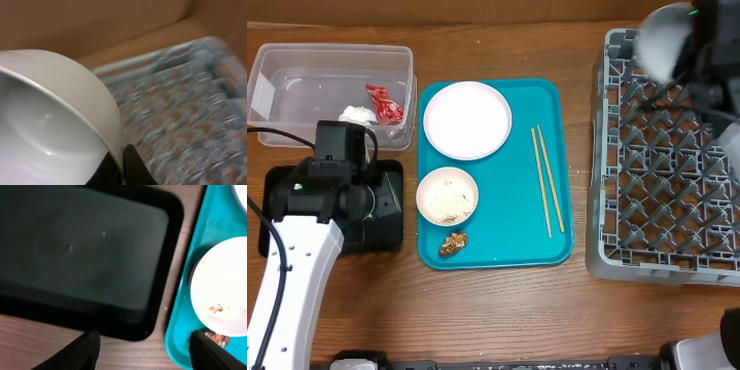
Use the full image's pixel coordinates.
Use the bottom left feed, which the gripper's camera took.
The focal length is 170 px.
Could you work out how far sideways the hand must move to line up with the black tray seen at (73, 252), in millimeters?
My estimate is 98 mm to the left.
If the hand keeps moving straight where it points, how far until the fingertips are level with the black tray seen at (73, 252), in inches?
Roughly 5.9 in ahead of the tips.
